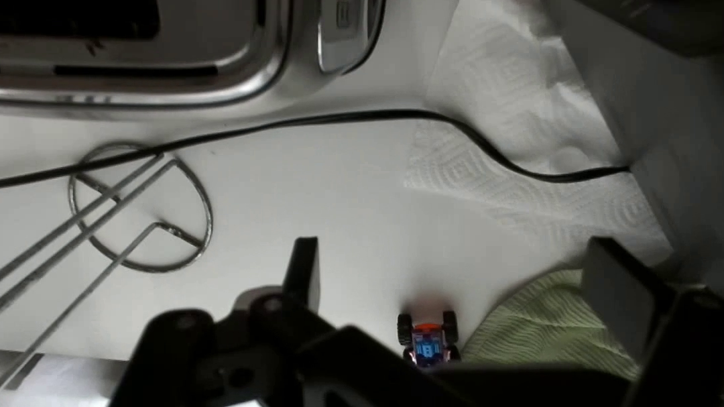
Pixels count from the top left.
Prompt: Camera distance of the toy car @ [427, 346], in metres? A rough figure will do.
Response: The camera is 0.43 metres from the toy car @ [427, 346].

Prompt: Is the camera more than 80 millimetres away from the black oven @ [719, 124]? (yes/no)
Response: yes

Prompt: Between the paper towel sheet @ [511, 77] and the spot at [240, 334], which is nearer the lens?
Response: The spot at [240, 334].

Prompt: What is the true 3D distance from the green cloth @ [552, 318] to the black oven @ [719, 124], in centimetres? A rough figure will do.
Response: Somewhere around 29 centimetres.

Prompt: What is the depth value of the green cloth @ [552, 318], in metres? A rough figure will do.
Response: That's 0.42 metres.

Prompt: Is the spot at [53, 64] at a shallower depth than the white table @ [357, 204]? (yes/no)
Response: yes

